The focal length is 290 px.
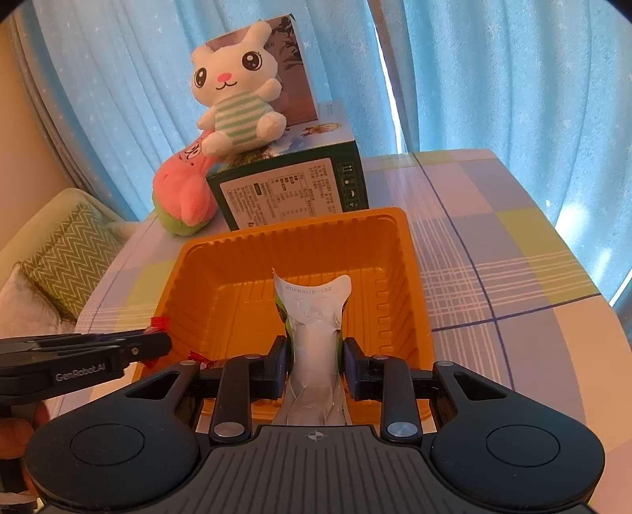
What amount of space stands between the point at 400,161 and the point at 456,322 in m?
0.360

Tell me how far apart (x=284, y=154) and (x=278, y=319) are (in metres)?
0.197

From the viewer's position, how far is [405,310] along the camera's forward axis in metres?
0.242

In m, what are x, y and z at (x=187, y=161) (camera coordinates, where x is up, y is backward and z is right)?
(0.196, -0.458, -0.223)

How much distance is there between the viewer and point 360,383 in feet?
0.298

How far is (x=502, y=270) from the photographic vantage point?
29.5 centimetres

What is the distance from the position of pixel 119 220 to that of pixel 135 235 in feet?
2.637

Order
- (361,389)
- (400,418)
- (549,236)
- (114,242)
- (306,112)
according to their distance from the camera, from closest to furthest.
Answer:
(400,418) → (361,389) → (549,236) → (306,112) → (114,242)

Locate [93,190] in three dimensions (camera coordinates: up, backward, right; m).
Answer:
(0.402, -1.094, -1.069)

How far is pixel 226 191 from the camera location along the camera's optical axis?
0.376 m

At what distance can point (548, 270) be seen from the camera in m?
0.274

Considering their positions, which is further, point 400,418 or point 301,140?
point 301,140

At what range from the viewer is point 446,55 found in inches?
17.26

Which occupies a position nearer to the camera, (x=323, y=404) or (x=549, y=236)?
(x=323, y=404)

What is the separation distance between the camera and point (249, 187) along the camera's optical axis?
14.60 inches

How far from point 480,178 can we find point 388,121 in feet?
0.725

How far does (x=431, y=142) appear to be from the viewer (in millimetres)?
586

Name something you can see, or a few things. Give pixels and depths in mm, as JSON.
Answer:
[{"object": "zigzag cushion", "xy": [71, 253], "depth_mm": 843}, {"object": "pouch", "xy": [316, 308], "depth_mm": 143}, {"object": "tray", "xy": [292, 229], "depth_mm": 322}]
